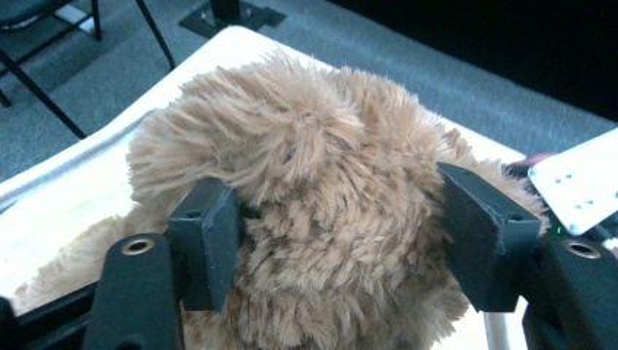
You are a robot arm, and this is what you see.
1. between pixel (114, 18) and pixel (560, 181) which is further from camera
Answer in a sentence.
I'd go with pixel (114, 18).
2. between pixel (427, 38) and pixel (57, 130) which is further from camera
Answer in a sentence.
I'd go with pixel (427, 38).
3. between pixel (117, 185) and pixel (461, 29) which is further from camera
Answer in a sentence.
I'd go with pixel (461, 29).
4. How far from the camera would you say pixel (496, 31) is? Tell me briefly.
Estimated at 1079 millimetres.
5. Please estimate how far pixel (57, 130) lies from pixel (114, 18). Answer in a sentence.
It's about 594 millimetres.
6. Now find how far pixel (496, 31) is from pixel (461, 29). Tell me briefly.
Estimated: 114 millimetres.
